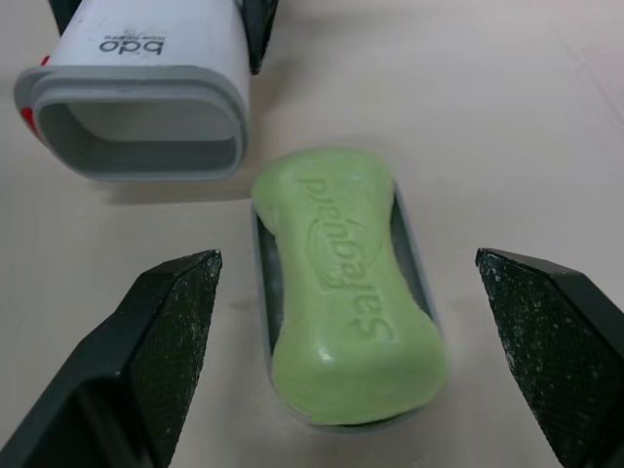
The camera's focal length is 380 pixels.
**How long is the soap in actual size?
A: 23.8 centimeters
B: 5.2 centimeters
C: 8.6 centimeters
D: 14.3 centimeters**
C

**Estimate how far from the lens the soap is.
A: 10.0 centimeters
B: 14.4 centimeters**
A

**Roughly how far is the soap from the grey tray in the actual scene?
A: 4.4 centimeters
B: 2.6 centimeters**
A

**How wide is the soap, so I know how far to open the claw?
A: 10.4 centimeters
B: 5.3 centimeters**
B

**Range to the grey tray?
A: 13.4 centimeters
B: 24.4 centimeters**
A

